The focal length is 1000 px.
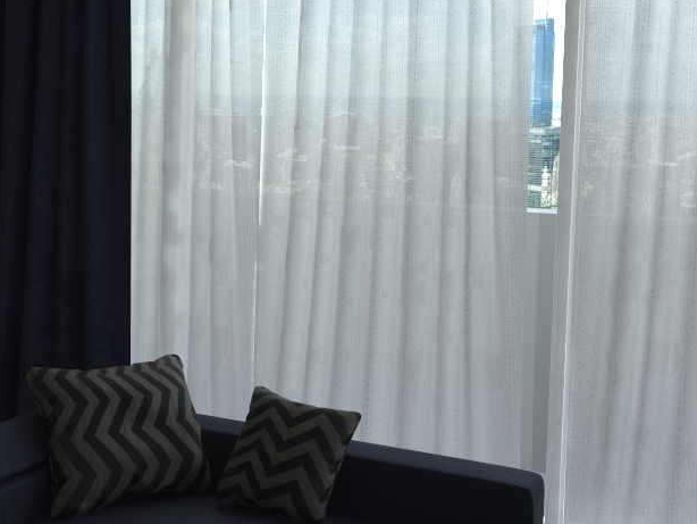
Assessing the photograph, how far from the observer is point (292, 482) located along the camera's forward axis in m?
3.26

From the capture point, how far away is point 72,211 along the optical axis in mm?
4449

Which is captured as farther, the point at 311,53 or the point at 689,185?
the point at 311,53

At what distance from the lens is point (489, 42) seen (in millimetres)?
3743

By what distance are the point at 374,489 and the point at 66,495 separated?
99cm

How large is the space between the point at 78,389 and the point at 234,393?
1068 mm

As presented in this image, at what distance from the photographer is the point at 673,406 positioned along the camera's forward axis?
11.7 ft

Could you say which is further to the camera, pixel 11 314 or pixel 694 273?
pixel 11 314

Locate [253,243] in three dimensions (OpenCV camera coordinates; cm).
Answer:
(-40, -8, 418)

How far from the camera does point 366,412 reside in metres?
4.04

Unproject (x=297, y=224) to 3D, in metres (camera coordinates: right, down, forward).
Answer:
(-0.21, -0.15, 4.06)

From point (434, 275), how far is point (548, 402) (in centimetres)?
64

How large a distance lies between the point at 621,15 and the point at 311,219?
1434mm

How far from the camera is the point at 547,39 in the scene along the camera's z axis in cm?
375

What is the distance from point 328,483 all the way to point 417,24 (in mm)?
1711

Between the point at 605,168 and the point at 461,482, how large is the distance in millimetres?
1207

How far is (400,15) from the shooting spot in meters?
3.88

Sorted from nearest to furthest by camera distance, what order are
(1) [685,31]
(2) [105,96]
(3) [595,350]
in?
(1) [685,31] → (3) [595,350] → (2) [105,96]

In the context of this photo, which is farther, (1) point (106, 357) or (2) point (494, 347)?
(1) point (106, 357)

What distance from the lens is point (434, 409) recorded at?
12.9 ft

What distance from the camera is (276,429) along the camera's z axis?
3.38 metres

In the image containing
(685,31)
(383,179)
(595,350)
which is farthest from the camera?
(383,179)

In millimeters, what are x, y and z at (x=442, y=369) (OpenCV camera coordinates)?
(355, 407, 3910)
